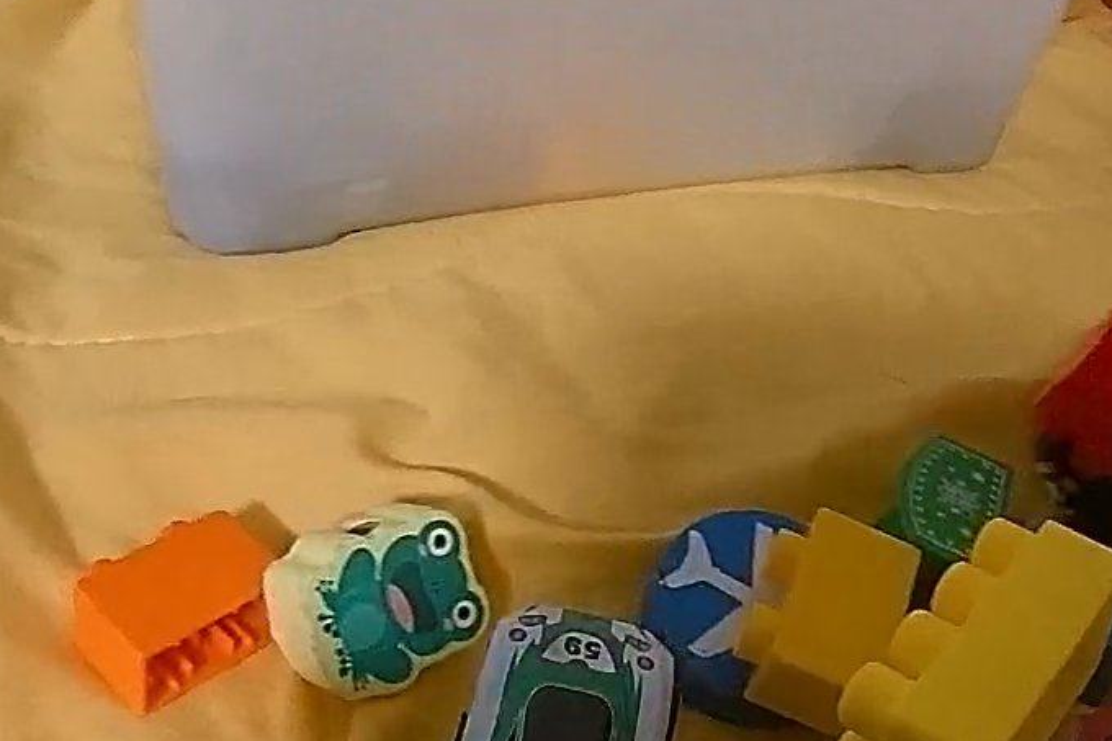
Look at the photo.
From the camera's view, is it untrue that the orange brick seen at x=170, y=614 is not to the right of the frog eraser?

no

If arms enter from the left and right edges of the photo and the nearer arm always does the grasp, should the left arm take the frog eraser?

yes

Reading this photo left to right like a line of text, which comes first, the blue disc or the orange brick seen at x=170, y=614?

the orange brick

Which half of the frame is the worse place to drop a tool that must not touch the big yellow brick seen at x=964, y=679, left or right?

right

